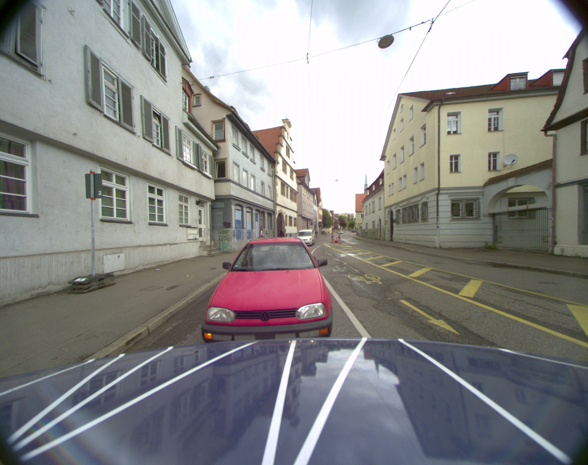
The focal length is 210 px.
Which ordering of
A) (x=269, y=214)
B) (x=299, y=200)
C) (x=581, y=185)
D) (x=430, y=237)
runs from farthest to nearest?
(x=299, y=200) → (x=269, y=214) → (x=430, y=237) → (x=581, y=185)

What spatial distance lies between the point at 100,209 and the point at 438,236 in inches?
754

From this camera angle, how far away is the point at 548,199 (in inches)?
430

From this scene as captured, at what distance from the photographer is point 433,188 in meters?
15.7

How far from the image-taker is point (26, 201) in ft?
14.9

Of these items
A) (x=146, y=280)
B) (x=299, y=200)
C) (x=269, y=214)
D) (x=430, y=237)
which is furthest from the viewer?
(x=299, y=200)

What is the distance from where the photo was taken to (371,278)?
702 centimetres

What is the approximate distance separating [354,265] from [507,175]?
1299 cm

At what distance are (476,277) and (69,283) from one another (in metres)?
12.0

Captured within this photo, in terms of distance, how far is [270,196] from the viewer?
23.2m

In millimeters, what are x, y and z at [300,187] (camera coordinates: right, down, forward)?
(1003, -8492, 37457)

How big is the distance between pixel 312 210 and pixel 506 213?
3432 centimetres

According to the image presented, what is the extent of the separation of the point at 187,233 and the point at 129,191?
380 cm

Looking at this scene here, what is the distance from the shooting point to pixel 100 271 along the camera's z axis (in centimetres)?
597

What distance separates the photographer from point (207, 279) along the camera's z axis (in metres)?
6.91

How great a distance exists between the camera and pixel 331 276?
24.8 feet

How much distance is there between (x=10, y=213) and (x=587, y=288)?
575 inches

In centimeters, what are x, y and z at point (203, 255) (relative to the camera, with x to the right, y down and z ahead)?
(-528, 122, 1195)

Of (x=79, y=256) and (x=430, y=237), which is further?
(x=430, y=237)

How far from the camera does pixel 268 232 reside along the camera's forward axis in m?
22.9

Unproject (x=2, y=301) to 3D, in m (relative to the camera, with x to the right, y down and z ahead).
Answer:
(-5.65, 1.29, 3.98)

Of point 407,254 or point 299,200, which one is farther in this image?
point 299,200

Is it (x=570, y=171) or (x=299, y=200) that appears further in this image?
(x=299, y=200)
